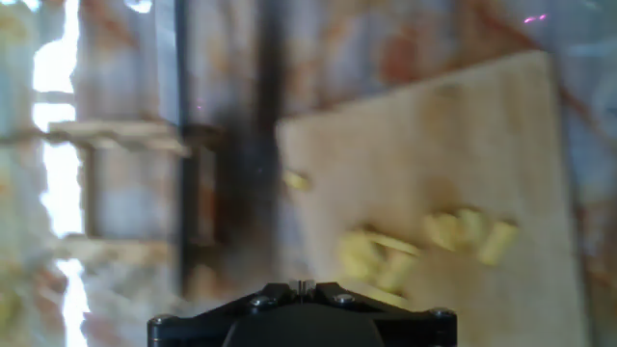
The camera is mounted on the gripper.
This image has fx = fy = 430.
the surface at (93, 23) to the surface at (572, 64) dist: 32.6 cm
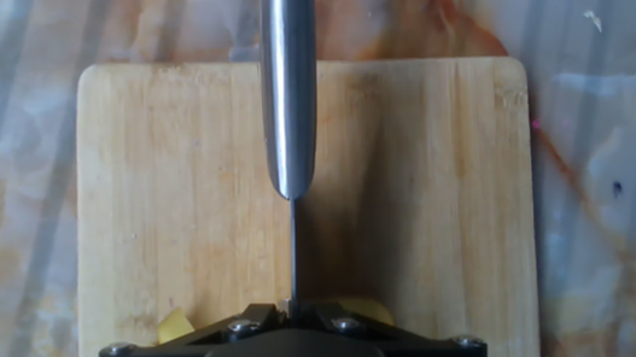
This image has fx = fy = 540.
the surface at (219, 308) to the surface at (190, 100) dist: 10.6 cm
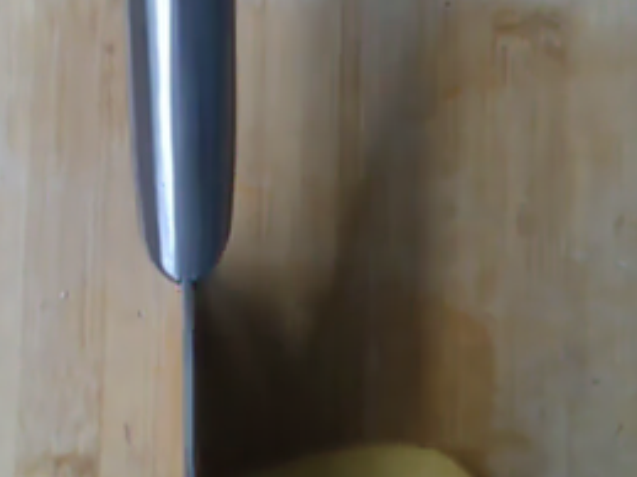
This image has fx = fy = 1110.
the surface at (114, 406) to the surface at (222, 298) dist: 3.8 cm
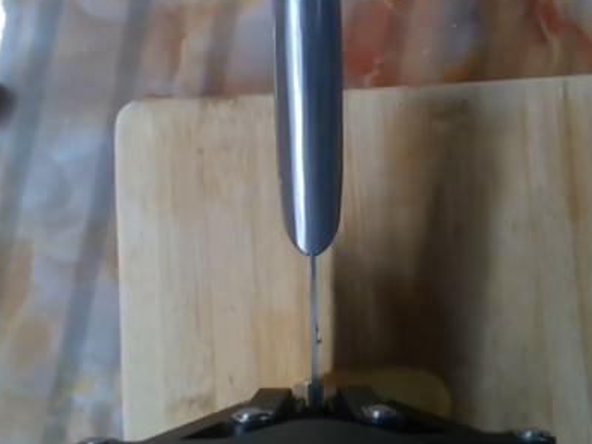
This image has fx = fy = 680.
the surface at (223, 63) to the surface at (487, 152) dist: 12.5 cm
